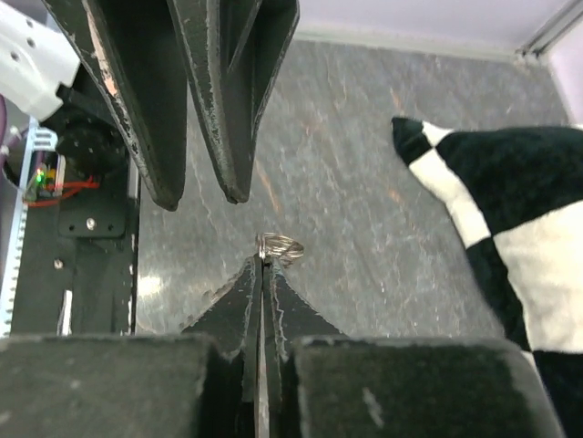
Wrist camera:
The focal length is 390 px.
From the lens, the surface at (332,120) is about 56.8 centimetres away.
The camera sees the surface at (138,16) at a depth of 12.2 centimetres.
Looking through the camera, the surface at (140,52) is about 12.0 centimetres away.
